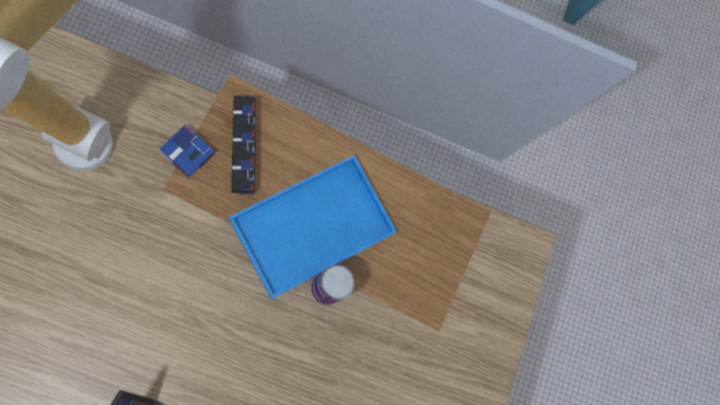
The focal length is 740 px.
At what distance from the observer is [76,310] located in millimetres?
1393

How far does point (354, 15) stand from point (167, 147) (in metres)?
0.59

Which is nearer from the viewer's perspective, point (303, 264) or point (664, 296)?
point (303, 264)

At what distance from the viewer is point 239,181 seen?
1.47m

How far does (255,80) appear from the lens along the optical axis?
7.209 feet

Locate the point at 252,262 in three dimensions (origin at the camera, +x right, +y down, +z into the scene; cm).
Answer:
(-21.3, 11.9, 146.5)

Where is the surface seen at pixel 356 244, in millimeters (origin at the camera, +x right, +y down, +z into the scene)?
(-7, 86, 1529)

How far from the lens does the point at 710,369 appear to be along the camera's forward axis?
2305mm

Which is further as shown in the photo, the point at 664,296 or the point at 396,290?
the point at 664,296

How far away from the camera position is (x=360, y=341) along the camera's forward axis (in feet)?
4.90

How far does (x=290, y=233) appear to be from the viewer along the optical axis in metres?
1.50

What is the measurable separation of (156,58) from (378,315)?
110.8cm

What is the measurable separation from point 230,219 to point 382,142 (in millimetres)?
866

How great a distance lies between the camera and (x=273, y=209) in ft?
4.95

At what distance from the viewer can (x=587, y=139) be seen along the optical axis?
2386 mm

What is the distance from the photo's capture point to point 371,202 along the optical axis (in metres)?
1.55

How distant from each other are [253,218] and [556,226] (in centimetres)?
114.8

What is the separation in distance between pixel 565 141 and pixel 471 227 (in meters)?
0.91

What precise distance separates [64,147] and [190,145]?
0.788ft

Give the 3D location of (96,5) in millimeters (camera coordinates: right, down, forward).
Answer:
(-769, -577, 2145)
